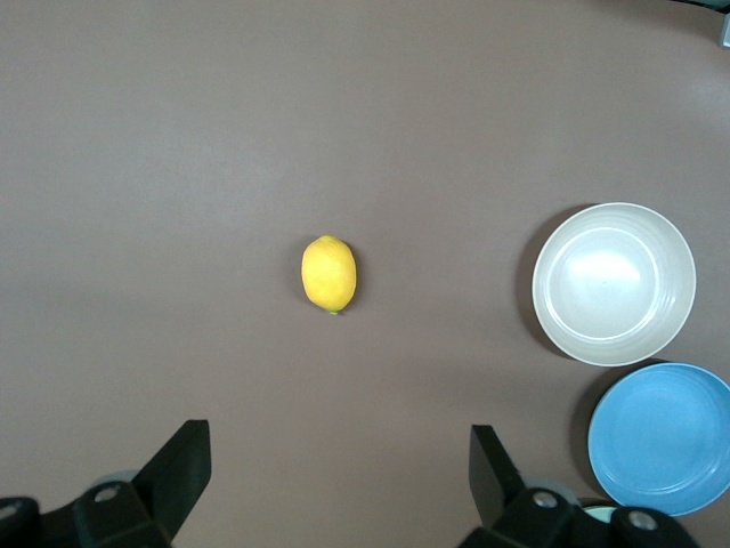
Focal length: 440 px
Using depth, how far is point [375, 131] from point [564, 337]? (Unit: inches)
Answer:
Approximately 13.4 inches.
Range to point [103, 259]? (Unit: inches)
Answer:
Approximately 21.5 inches.
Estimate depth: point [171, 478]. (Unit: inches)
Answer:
Approximately 4.8 inches.
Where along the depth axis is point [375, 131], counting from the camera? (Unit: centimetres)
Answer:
Approximately 53.6 centimetres.
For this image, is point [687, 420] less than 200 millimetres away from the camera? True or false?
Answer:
False.
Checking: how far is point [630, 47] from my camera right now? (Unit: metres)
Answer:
Approximately 0.529 metres.
